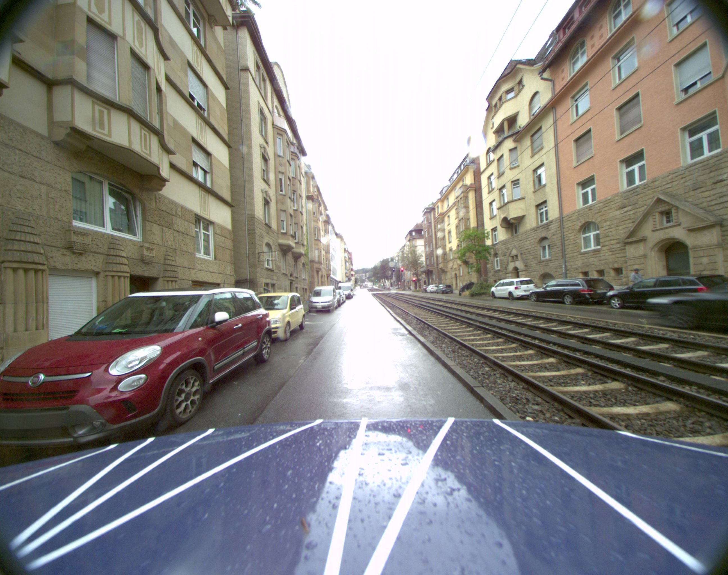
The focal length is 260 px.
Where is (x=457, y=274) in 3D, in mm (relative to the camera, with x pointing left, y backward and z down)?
(-15875, -44119, -2718)

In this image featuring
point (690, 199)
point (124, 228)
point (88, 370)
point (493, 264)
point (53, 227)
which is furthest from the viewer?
point (493, 264)

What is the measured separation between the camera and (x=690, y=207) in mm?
12458

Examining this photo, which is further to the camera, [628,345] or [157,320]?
[628,345]

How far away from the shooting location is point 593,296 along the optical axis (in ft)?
43.3

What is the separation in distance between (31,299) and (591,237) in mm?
26992

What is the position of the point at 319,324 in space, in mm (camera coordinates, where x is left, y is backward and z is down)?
(2238, -12526, 1662)

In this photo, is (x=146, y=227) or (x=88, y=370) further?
(x=146, y=227)

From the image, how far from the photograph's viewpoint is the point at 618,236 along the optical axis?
16.2 m

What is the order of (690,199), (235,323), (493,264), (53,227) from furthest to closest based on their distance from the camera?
1. (493,264)
2. (690,199)
3. (53,227)
4. (235,323)

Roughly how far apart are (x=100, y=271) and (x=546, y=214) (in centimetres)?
3107

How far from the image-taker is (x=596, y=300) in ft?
43.9

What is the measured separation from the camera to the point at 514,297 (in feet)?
63.7

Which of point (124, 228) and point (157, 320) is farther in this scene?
point (124, 228)

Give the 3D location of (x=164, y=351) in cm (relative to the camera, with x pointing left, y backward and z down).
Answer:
(235, -299, 72)

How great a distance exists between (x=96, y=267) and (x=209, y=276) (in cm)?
470

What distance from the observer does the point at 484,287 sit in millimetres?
26712

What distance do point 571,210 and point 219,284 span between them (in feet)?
81.0

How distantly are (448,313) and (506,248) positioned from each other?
19914 millimetres

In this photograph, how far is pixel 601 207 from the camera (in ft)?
56.3

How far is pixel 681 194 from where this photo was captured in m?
12.9

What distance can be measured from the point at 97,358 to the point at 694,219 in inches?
845

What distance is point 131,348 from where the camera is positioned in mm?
3039
